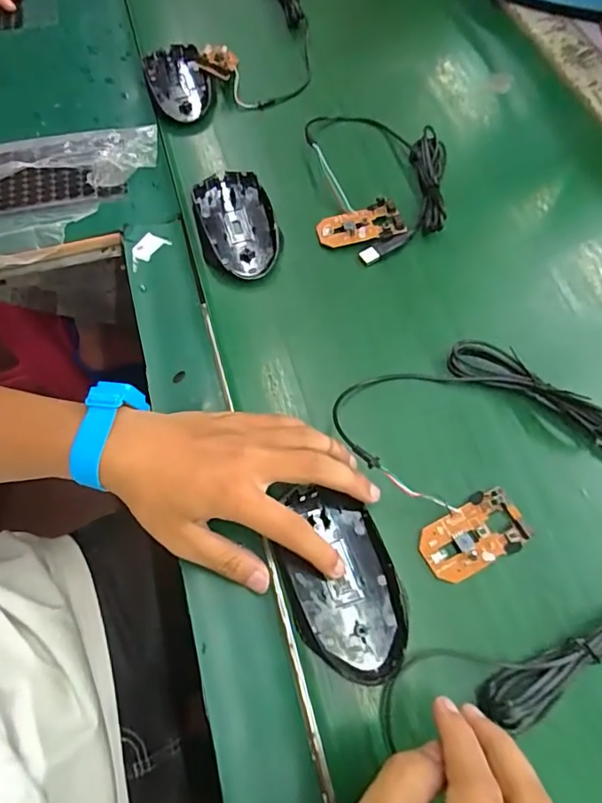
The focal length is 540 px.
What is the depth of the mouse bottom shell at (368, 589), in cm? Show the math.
Edges: (308, 486), (369, 686)
Actual span ≈ 12.8 cm
Span in the image = √((369 − 308)² + (686 − 486)²) = 209 px
Distance = focal length × actual span / span in the image = 540 × 12.8 / 209 = 33.1 cm
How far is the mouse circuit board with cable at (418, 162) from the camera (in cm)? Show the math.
Edges: (371, 119), (371, 266)
Actual span ≈ 12.8 cm
Span in the image = 266 − 119 = 147 px
Distance = focal length × actual span / span in the image = 540 × 12.8 / 147 = 47.0 cm
